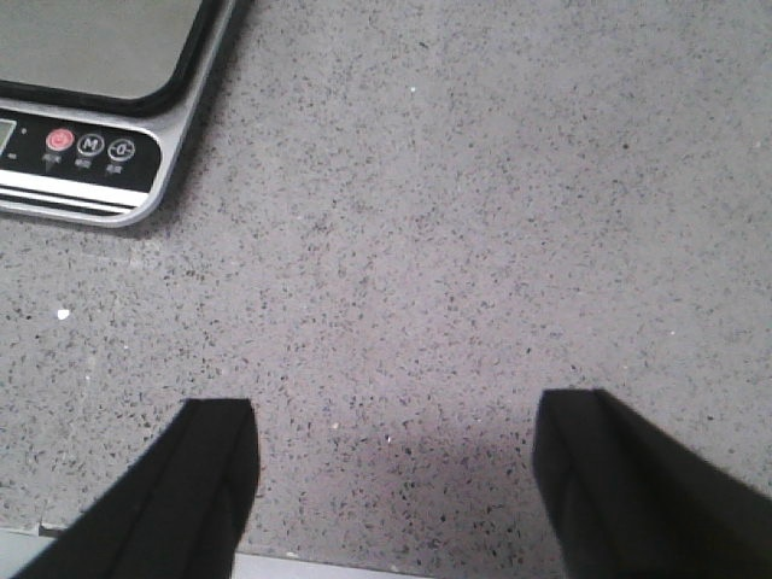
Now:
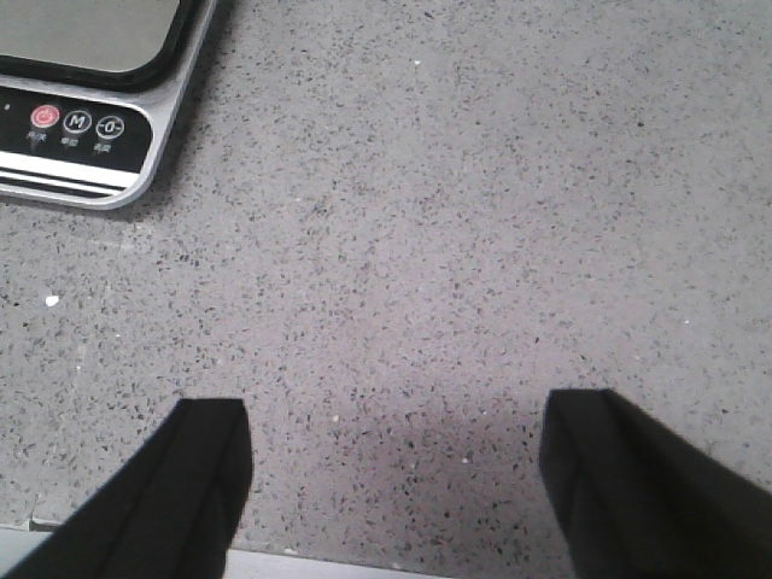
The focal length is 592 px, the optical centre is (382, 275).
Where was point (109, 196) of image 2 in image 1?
[119, 214]
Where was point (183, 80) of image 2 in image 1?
[192, 105]
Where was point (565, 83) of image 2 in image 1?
[553, 108]
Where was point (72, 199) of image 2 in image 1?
[85, 217]
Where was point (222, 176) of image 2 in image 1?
[227, 196]
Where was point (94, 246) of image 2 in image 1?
[104, 262]
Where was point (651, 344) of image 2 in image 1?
[639, 354]
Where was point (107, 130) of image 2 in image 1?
[119, 153]
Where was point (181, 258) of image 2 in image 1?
[187, 273]
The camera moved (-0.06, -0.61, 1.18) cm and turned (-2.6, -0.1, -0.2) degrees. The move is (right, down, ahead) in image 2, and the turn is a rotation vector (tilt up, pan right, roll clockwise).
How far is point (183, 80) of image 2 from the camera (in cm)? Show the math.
In image 1: (192, 105)
Lens distortion: small
With the camera's turn undone = (192, 105) rotated by (2.6, 0.1, 0.2) degrees = (191, 75)
Shift in x = 191 - 183 = 8 px, too small to triangulate
Depth: about 27.8 cm
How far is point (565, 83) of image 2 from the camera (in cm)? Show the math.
In image 1: (553, 108)
Lens distortion: small
With the camera's turn undone = (553, 108) rotated by (2.6, 0.1, 0.2) degrees = (557, 79)
Shift in x = 557 - 565 = -8 px, too small to triangulate
Depth: about 31.8 cm
